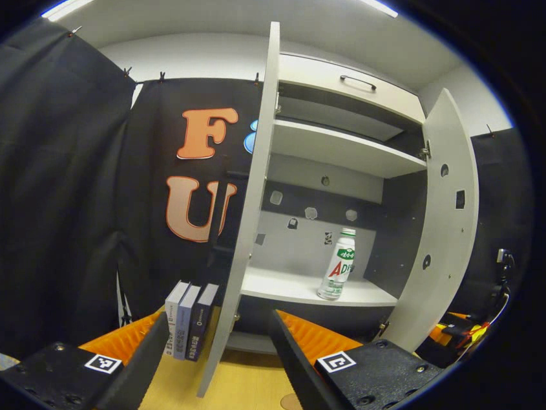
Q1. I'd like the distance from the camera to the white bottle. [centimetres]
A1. 47.2

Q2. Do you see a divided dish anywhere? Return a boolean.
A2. false

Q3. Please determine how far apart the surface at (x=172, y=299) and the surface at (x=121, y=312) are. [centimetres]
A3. 77.4

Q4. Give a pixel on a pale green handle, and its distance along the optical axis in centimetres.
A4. not in the image

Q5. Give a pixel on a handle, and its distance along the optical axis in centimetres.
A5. (x=357, y=81), 51.8 cm

